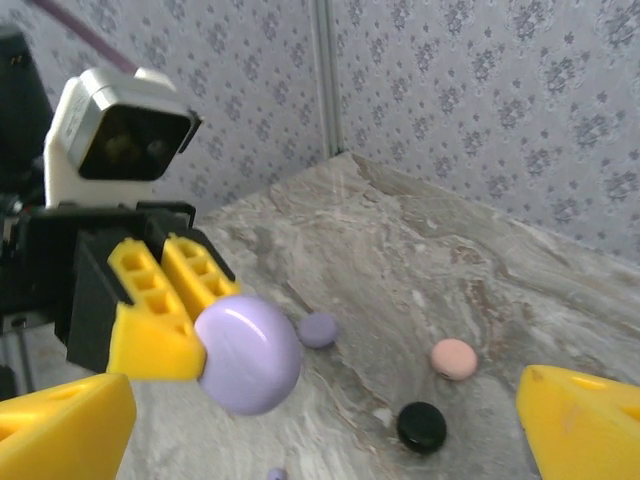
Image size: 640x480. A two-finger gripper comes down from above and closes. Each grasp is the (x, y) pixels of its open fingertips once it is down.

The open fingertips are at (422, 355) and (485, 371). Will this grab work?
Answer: Yes

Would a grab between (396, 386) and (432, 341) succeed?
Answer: No

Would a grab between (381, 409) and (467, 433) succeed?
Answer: Yes

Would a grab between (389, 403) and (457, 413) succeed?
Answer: No

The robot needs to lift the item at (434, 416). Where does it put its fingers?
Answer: [[386, 423], [457, 439]]

